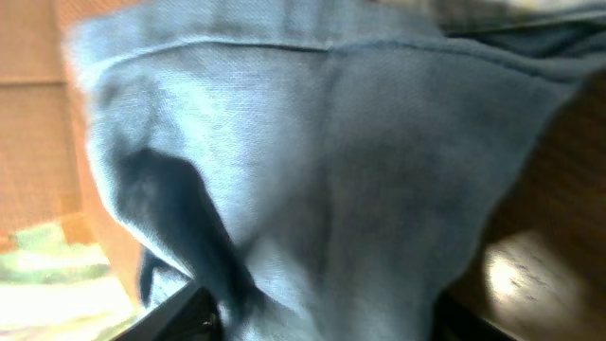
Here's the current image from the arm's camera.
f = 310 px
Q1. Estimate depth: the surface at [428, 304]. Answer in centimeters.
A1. 6.9 cm

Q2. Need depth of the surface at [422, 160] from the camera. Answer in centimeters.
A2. 7.6 cm

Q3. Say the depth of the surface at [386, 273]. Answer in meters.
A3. 0.081 m

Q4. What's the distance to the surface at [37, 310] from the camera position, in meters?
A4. 0.512 m

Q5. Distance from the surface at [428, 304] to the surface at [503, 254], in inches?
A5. 0.9 in

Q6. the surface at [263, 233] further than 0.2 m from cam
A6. no

